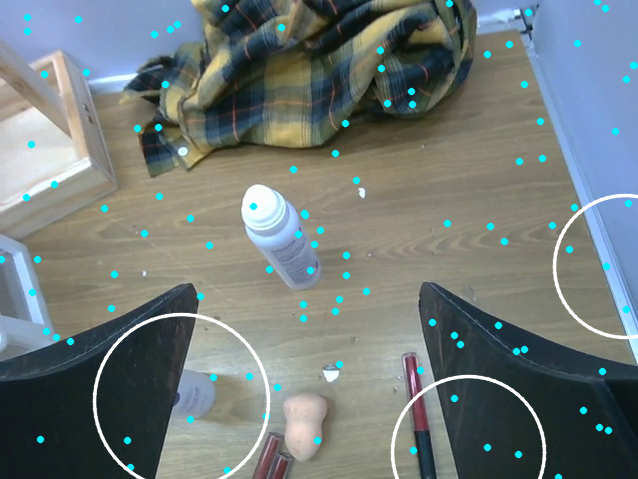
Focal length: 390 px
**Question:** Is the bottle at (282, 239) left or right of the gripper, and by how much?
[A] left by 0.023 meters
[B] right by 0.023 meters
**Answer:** A

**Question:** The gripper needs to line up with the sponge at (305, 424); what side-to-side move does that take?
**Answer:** left by 0.008 meters

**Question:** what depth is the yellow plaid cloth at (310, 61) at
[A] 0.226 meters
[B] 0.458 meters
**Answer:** B

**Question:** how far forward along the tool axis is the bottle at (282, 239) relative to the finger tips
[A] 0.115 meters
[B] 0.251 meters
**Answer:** A

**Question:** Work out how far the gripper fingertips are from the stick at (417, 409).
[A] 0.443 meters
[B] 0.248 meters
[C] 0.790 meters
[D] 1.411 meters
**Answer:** B

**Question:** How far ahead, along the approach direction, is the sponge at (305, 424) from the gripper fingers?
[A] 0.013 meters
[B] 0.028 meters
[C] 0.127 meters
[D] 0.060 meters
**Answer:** A

